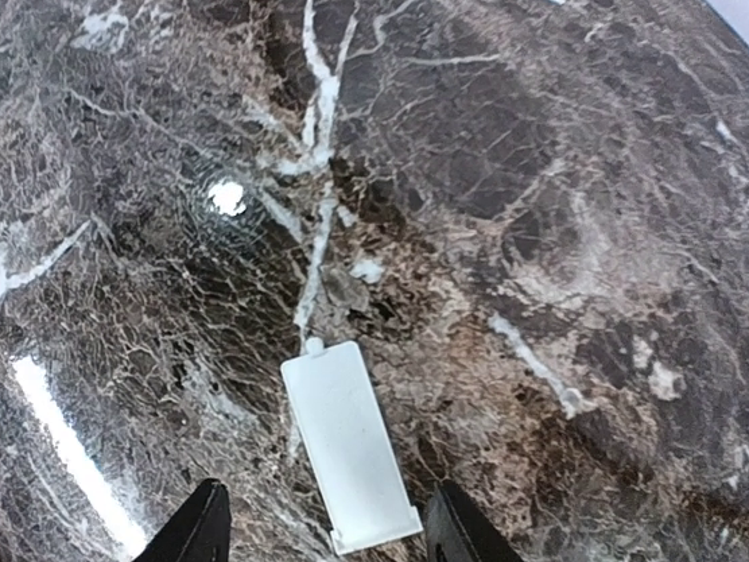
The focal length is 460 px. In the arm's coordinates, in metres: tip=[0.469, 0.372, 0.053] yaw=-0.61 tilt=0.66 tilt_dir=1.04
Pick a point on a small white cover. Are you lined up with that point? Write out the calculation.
Small white cover: pixel (328, 382)
Going straight down, the gripper lands at: (337, 469)
Error right in the image ~ -0.003 m
Error up in the image ~ 0.026 m
Image right, in the arm's axes = (cos(yaw), sin(yaw)) = (cos(-0.61), sin(-0.61)) = (0.820, -0.573)
Image up, in the arm's axes = (-sin(yaw), cos(yaw)) = (0.573, 0.820)
Move = error right * image right + error up * image up = -0.003 * (0.820, -0.573) + 0.026 * (0.573, 0.820) = (0.012, 0.023) m
Goal = tip + move = (0.469, 0.372) + (0.012, 0.023) = (0.481, 0.395) m
Length of the move = sqrt(0.012**2 + 0.023**2) = 0.026 m
Lined up (within 0.02 m)? 0.026 >= 0.02, so no
